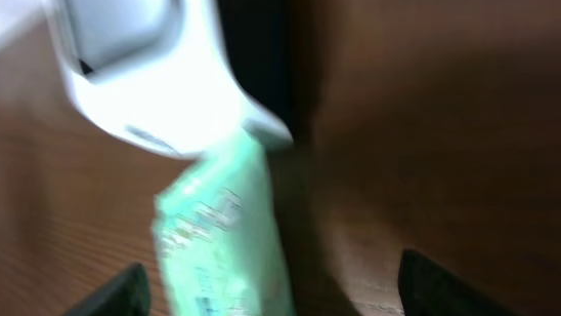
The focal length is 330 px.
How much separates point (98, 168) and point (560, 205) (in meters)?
0.252

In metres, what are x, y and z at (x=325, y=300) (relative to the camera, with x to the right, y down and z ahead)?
(0.017, 0.056, 0.130)

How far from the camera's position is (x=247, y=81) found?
11.4 cm

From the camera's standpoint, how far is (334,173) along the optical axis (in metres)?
0.135

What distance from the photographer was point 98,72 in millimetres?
123

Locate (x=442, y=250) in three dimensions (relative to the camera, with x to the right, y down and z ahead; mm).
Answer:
(53, 30, 111)

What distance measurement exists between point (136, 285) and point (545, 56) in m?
0.134

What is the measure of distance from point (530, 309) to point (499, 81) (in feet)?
0.225

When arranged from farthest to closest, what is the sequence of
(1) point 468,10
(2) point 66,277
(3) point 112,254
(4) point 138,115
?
(2) point 66,277, (3) point 112,254, (4) point 138,115, (1) point 468,10

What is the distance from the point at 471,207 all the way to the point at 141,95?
12.1 cm

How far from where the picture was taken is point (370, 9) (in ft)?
0.448

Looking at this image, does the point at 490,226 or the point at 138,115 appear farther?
the point at 138,115

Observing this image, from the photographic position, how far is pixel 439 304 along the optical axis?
0.068 metres

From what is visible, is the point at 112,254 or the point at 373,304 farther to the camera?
the point at 112,254

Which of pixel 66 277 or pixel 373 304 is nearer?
pixel 373 304

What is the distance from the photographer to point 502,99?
0.353 feet

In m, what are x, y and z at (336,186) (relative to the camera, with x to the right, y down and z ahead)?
(0.022, 0.011, 0.134)

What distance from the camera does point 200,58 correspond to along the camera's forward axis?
103 mm

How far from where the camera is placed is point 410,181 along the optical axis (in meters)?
0.119

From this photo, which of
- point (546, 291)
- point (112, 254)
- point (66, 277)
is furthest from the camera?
point (66, 277)

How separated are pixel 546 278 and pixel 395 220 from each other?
4.3cm

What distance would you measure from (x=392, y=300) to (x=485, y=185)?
5.0 cm

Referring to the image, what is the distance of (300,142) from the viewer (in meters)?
0.146
